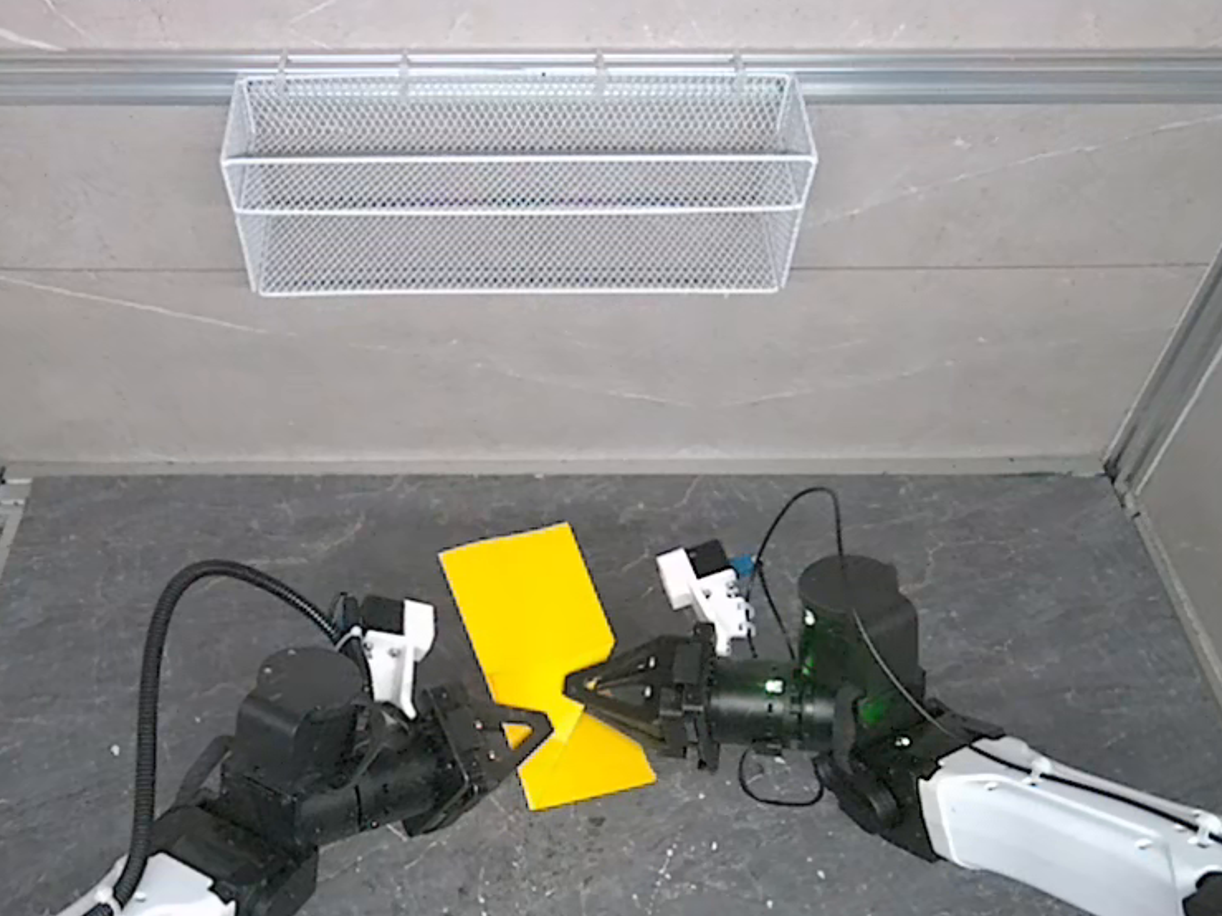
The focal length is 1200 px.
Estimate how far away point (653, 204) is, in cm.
90.4
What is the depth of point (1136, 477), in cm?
126.4
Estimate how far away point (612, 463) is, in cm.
126.7
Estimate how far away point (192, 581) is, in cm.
70.2
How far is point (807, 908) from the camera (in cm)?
93.7
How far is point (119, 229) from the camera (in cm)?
105.4
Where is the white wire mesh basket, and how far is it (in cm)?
(673, 199), 90.4 cm
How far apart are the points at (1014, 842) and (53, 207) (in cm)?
90.4
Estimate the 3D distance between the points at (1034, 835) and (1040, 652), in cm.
55.6
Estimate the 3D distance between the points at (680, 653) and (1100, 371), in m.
0.691
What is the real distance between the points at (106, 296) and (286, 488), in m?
0.250
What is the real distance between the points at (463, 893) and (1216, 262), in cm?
87.4
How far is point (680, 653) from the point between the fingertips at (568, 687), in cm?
9.8
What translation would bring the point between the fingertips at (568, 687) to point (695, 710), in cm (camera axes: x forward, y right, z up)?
-8.3, 7.3, -0.6
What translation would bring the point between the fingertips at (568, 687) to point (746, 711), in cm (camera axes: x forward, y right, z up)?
-6.3, 10.8, -1.0
